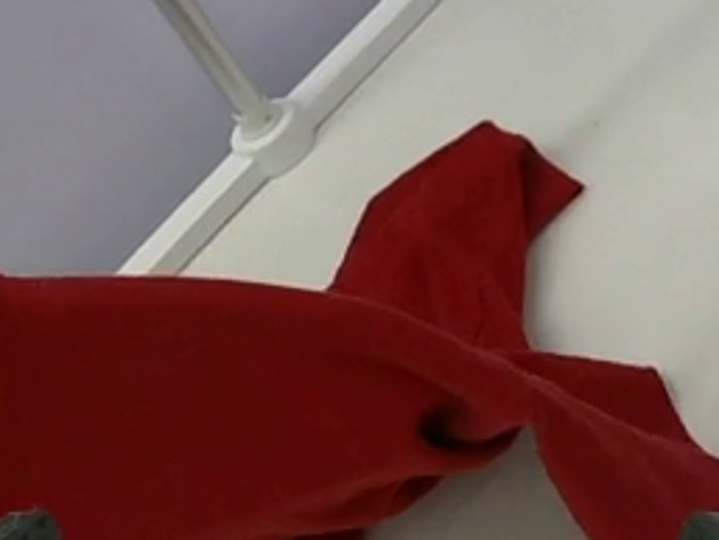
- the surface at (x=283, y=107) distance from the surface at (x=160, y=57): 103 millimeters
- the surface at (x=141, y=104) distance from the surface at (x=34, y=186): 100 millimeters
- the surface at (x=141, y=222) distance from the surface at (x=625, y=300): 445 millimeters
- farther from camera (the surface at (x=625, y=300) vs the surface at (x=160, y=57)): the surface at (x=160, y=57)
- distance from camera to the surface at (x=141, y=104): 843 millimeters
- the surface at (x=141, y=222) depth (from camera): 872 millimeters
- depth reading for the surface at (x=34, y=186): 822 millimeters
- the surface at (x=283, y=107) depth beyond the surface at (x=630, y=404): 345 millimeters
